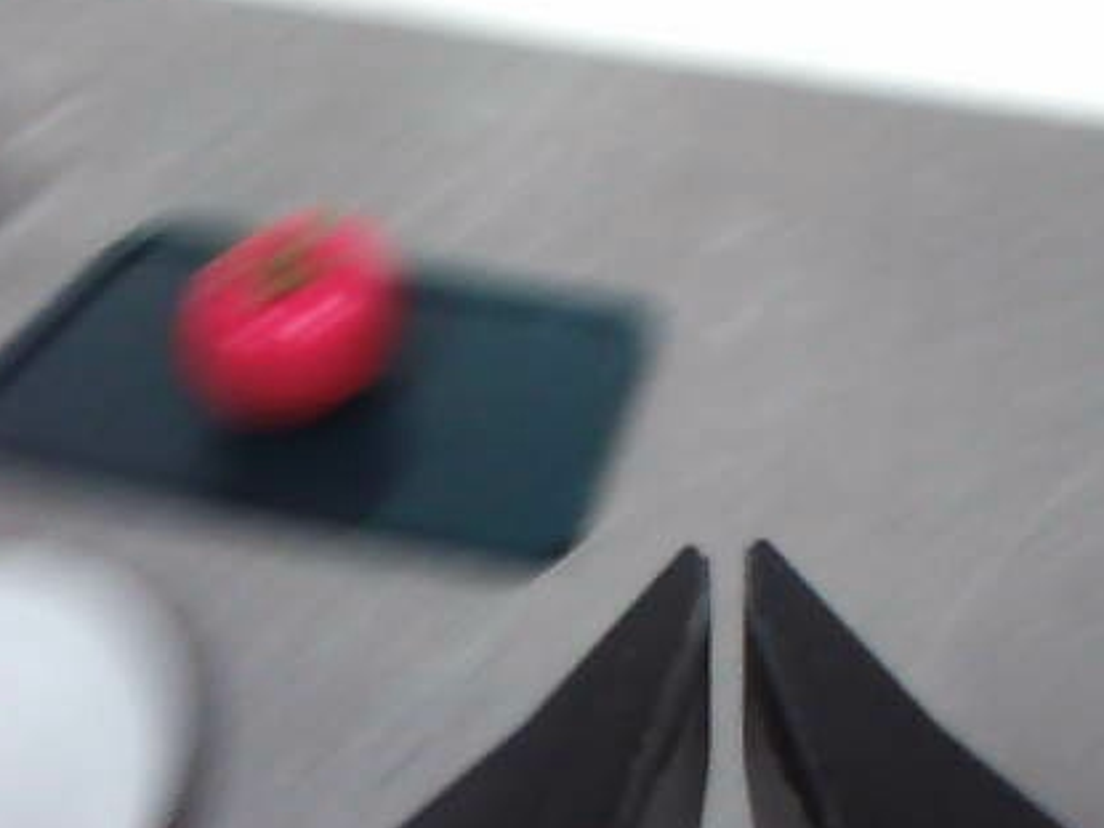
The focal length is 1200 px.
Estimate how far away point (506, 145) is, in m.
0.707
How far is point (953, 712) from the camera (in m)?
0.422
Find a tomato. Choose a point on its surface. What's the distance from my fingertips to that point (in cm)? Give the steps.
Where the fingertips would meet: at (730, 585), depth ≈ 12.3 cm
Tomato: at (288, 320), depth ≈ 46.4 cm
Forward = object depth - fingertip depth = 46.4 - 12.3 = 34.1 cm
Right of the fingertips ≈ -16.8 cm
Down from the fingertips ≈ -2.1 cm
Total distance = √(forward² + right² + down²) = √(34.1² + (-16.8)² + (-2.1)²) = 38.1 cm
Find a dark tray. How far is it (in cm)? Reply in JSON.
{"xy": [477, 445], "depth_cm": 50.1}
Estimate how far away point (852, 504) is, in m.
0.499
